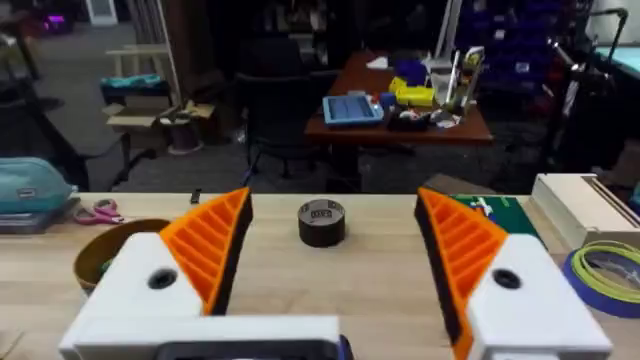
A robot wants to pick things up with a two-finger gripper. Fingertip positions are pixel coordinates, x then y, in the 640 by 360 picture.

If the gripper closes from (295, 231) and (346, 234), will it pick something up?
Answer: Yes

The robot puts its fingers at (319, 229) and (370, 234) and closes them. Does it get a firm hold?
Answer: No

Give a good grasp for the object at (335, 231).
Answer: [[297, 226], [346, 223]]

